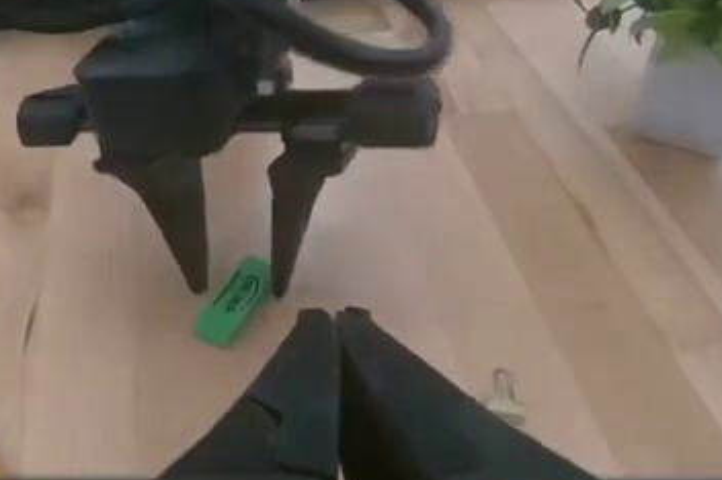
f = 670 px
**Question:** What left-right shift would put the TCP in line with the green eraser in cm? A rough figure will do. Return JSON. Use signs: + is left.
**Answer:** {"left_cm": 4}

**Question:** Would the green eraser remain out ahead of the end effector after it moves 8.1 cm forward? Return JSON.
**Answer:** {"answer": true}

